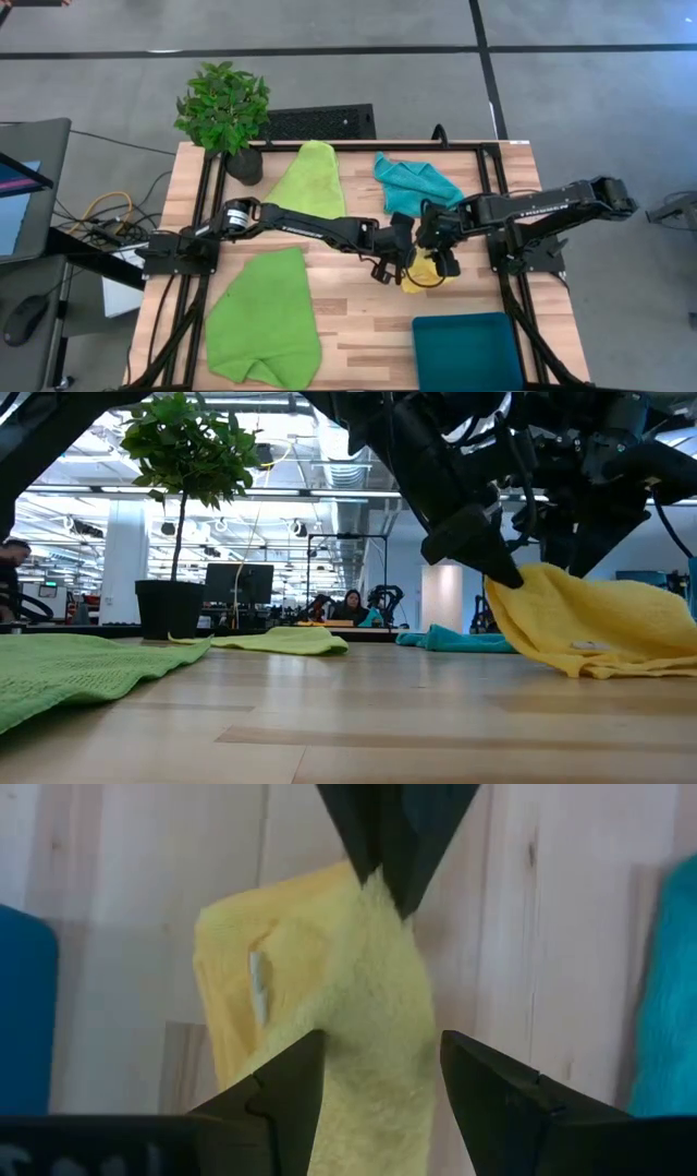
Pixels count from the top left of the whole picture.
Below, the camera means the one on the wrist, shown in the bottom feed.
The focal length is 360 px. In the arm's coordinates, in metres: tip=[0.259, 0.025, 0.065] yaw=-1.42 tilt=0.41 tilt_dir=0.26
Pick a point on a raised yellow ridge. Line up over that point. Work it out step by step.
Raised yellow ridge: at (374, 991)
Going straight down, the gripper lands at: (383, 1041)
Gap right in the picture ≈ -0.003 m
Gap up in the picture ≈ 0.016 m
Picture right, in the arm's axes = (cos(yaw), sin(yaw)) = (cos(-1.42), sin(-1.42)) = (0.150, -0.989)
Picture up, in the arm's axes = (-sin(yaw), cos(yaw)) = (0.989, 0.150)
Move = gap right · picture right + gap up · picture up = -0.003 · (0.150, -0.989) + 0.016 · (0.989, 0.150) = (0.015, 0.005) m
New position = tip + move = (0.259, 0.025) + (0.015, 0.005) = (0.274, 0.030) m
Length of the move = √(0.015² + 0.005²) = 0.016 m
Lined up before moving (within 0.02 m)? 0.016 < 0.02, so yes
